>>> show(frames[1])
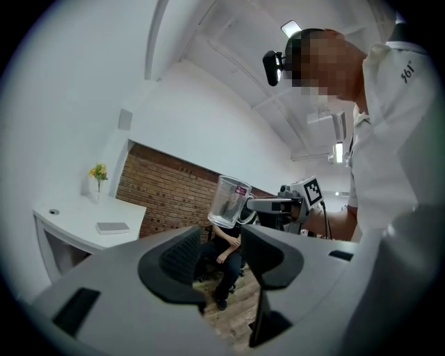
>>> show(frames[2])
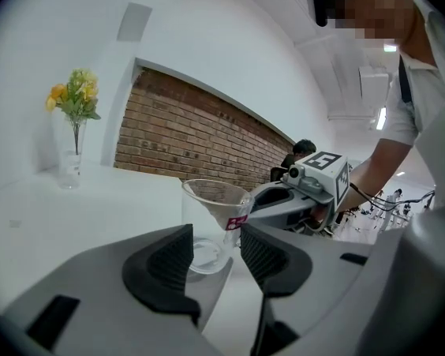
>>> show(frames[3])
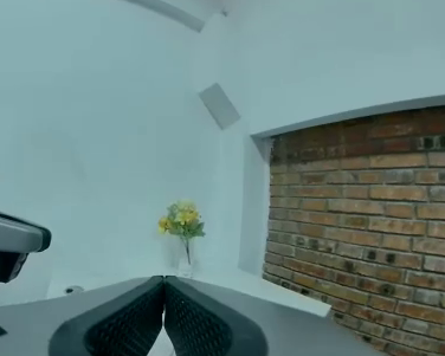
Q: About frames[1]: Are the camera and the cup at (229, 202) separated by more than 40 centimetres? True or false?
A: False.
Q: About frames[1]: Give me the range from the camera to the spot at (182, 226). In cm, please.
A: 134.5 centimetres.
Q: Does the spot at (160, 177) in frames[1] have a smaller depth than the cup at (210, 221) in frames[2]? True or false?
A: False.
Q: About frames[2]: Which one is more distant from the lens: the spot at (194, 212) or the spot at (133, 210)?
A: The spot at (133, 210).
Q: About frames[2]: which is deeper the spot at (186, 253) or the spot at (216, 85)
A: The spot at (216, 85).
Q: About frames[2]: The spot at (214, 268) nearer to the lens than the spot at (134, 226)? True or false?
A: True.
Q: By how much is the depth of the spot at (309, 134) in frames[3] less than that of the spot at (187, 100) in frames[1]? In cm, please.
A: 36.0 centimetres.
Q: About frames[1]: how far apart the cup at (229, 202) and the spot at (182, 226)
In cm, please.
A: 141.9 centimetres.
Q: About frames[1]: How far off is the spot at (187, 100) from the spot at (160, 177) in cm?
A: 107.3 centimetres.
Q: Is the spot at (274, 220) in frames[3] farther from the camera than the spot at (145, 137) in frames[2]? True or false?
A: True.
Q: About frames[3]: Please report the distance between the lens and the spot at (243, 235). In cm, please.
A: 84.0 centimetres.
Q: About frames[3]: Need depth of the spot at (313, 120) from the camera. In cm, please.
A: 70.7 centimetres.
